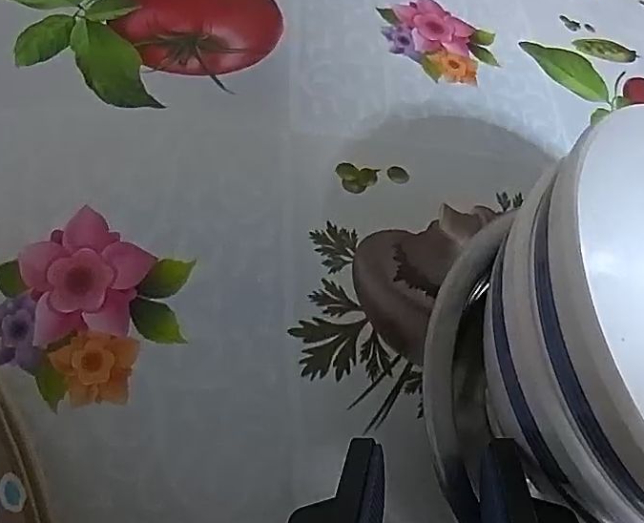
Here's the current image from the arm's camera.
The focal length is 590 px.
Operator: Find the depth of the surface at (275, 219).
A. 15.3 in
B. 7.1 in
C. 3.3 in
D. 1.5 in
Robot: B
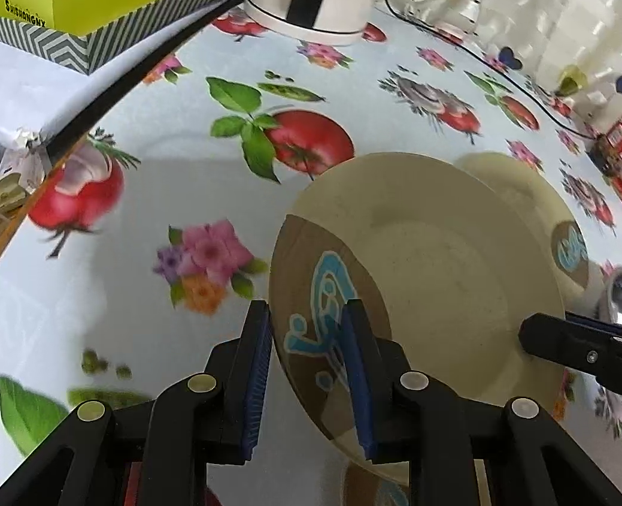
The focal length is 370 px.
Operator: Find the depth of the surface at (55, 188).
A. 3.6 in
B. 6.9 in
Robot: B
